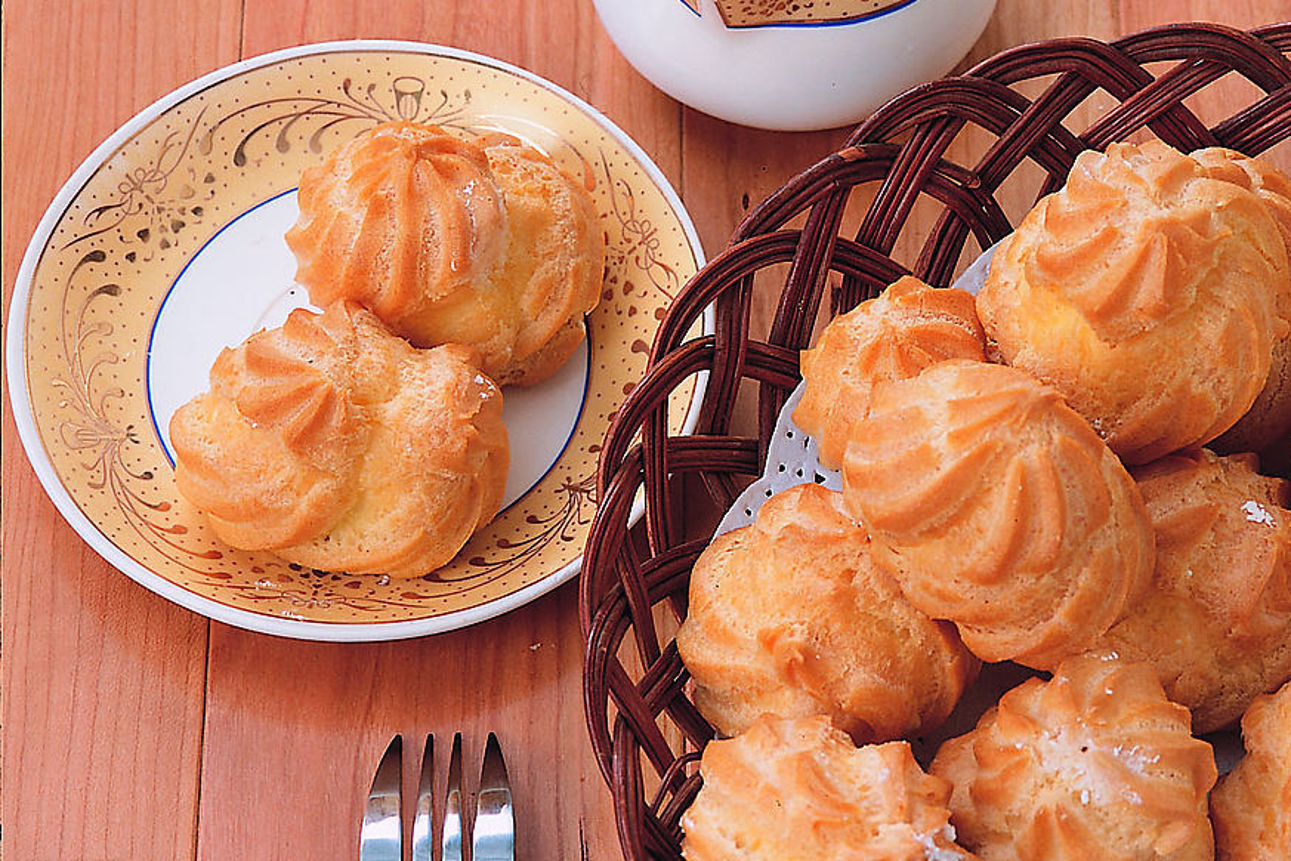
I want to know how far point <176, 318> is from the silver fork @ <457, 846>. (in centimeters) Roughly is fine.
Answer:
13 cm
What distance is the golden brown pastry @ <343, 446> from the camera at (centimeters)? Roughly is fine.
Answer:
46 cm
How far is the fork tine @ <494, 809> from where the picture was taken (centimeters)? Roughly is fine.
Answer:
46 cm
